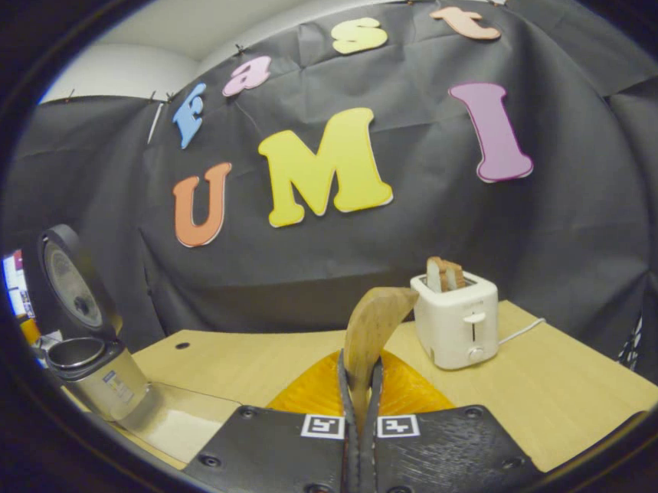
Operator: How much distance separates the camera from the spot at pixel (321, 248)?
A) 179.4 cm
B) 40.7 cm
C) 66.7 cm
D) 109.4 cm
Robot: C
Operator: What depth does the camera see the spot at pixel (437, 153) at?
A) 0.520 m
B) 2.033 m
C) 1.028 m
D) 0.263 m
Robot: A
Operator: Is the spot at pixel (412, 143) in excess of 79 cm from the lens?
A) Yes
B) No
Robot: B
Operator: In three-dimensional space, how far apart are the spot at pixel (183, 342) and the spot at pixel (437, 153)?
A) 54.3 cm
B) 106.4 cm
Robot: B
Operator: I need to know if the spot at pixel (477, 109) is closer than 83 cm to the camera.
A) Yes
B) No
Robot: A
